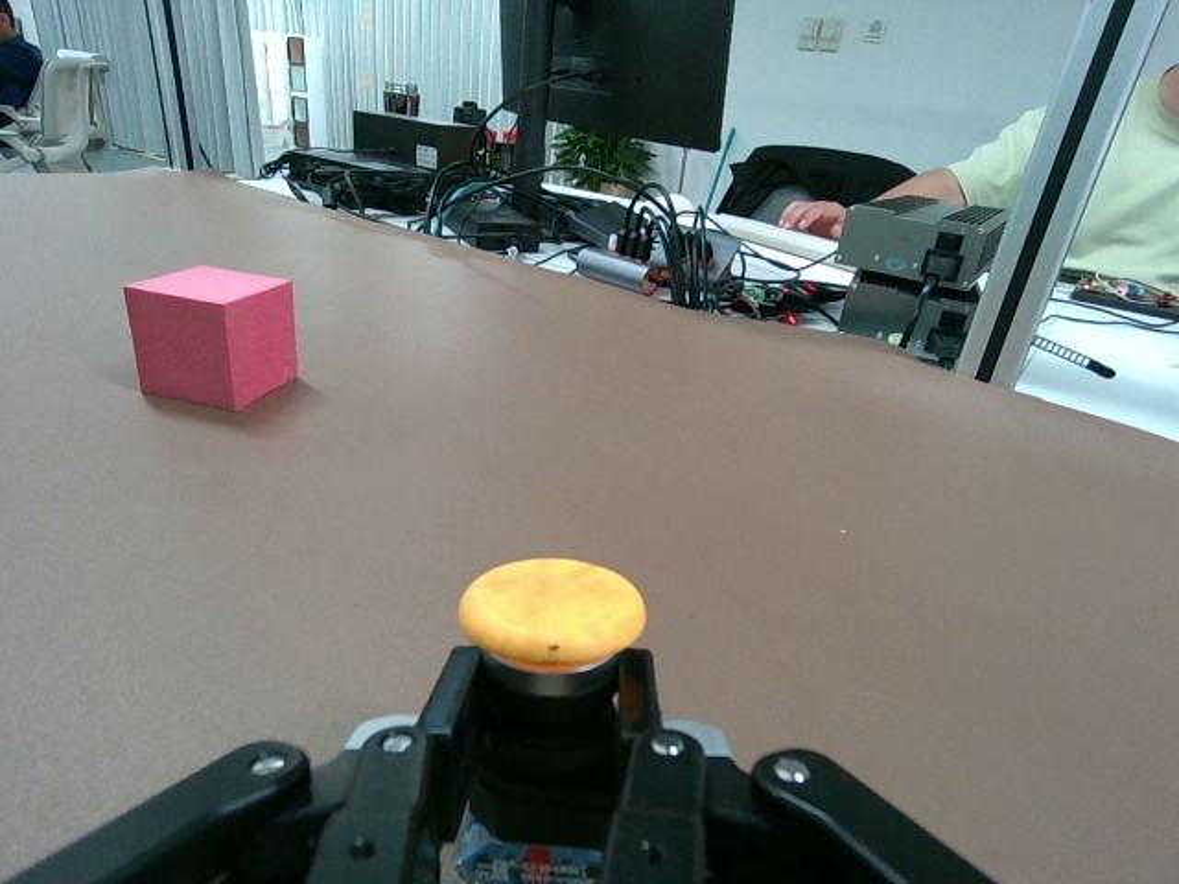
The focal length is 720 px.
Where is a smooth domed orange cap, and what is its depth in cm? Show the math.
Position in the image: (559, 616)
Opposite edges: (459, 615), (645, 615)
Size in the image = 645 - 459 = 186 px
Actual size ≈ 3.9 cm
Distance from the camera = focal length * actual size / size in the image = 720 * 3.9 / 186 = 15.1 cm
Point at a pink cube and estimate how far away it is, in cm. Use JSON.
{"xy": [210, 326], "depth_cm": 36.0}
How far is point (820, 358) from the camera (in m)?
0.573
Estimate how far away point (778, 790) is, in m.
0.106
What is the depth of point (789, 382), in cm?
51.7
